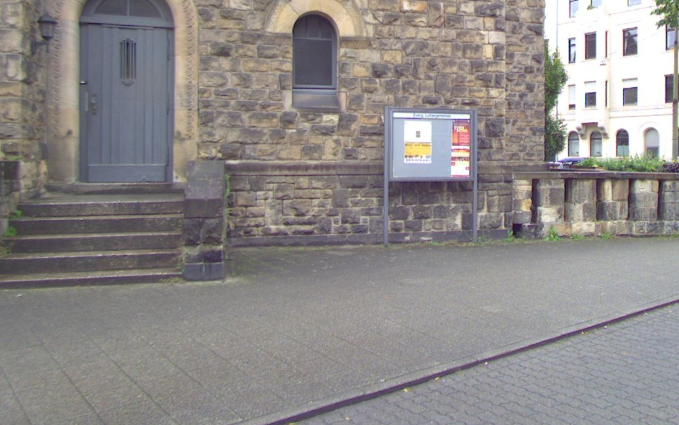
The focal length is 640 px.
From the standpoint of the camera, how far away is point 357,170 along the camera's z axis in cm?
954

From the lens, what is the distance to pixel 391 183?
31.6 ft

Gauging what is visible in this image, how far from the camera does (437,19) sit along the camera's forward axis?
961 cm

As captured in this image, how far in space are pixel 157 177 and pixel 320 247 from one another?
2.51 meters

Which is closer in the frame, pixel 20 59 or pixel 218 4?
pixel 20 59

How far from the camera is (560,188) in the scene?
10077mm

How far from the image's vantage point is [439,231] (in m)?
9.78

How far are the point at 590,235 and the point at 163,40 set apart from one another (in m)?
7.28

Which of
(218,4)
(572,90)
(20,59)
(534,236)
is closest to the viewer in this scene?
(20,59)

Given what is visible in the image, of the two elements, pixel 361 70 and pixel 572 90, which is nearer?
pixel 361 70

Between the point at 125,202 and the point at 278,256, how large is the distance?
75.6 inches

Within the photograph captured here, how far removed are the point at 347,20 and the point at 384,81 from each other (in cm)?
102

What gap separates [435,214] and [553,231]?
2.04 metres

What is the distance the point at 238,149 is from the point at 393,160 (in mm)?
2218

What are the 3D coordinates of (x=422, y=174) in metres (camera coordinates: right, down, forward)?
(1.25, -0.54, 9.44)

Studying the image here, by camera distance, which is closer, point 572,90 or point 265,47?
point 265,47

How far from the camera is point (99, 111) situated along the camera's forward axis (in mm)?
9284

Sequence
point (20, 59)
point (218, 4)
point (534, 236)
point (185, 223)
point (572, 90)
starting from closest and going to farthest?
point (185, 223), point (20, 59), point (218, 4), point (534, 236), point (572, 90)

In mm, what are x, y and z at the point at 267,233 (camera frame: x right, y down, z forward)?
(-999, 273, 9386)

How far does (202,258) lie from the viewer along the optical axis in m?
7.11

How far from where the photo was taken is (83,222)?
25.3ft

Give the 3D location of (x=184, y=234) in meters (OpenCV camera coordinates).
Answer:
(-1.62, 0.21, 7.09)

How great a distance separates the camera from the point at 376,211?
959 cm
